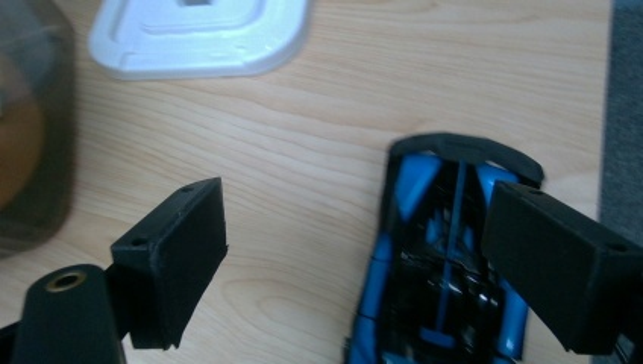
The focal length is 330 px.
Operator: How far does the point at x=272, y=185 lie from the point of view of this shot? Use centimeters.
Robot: 19.4 cm
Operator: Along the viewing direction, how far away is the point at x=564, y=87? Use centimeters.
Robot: 19.4 cm
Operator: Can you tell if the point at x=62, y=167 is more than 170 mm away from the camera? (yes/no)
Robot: Yes
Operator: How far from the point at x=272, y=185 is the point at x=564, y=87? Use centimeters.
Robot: 18.3 cm
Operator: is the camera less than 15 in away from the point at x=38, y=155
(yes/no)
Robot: Yes
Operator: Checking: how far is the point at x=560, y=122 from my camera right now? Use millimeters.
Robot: 186 mm
